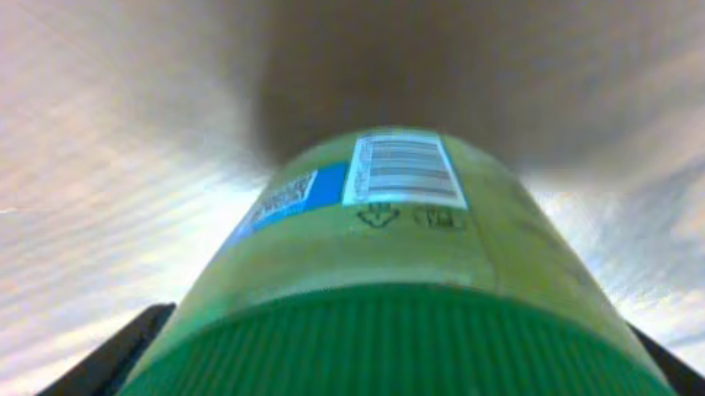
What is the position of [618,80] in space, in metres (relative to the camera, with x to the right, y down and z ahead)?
(0.070, -0.031, 0.118)

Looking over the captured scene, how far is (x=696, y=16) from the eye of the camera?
0.11m

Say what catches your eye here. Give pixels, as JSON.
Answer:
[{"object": "green-capped bottle", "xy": [391, 233]}]

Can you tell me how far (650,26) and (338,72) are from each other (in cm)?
8.1

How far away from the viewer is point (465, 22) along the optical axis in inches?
4.63

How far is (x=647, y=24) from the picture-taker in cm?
11.3

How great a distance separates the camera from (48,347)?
0.17 metres

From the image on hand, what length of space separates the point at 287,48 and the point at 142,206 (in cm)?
6.5

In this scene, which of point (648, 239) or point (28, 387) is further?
point (28, 387)

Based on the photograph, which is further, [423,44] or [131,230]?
[131,230]

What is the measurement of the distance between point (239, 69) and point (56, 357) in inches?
4.65

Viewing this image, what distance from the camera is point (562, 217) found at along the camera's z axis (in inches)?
5.20

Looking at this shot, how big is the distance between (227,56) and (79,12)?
41 mm

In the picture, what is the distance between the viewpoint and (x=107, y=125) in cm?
13.8

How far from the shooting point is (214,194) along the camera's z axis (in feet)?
0.46

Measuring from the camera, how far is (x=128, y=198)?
145mm

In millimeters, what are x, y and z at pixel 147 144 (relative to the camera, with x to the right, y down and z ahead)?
(-58, -15, 139)

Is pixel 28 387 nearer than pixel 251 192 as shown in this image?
No
